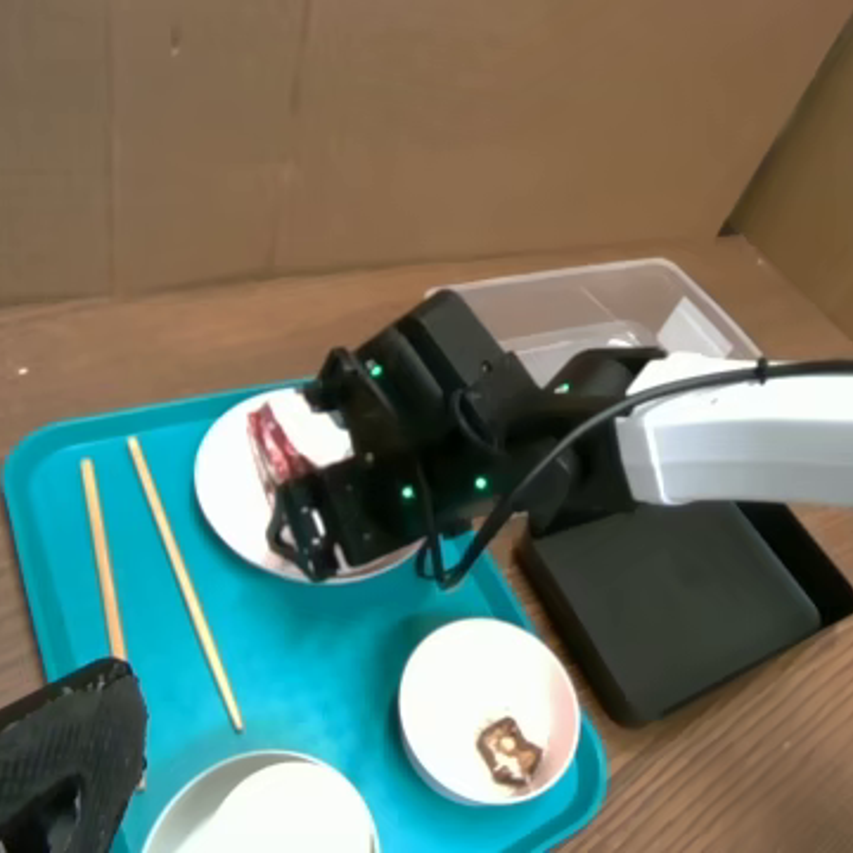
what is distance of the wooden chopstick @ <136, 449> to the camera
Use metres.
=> 0.580 metres
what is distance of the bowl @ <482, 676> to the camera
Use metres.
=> 0.528 metres
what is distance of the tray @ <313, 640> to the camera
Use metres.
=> 0.529 metres
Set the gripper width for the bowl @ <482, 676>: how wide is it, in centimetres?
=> 12.1 centimetres
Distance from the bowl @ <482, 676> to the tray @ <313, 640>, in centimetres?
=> 11.8 centimetres
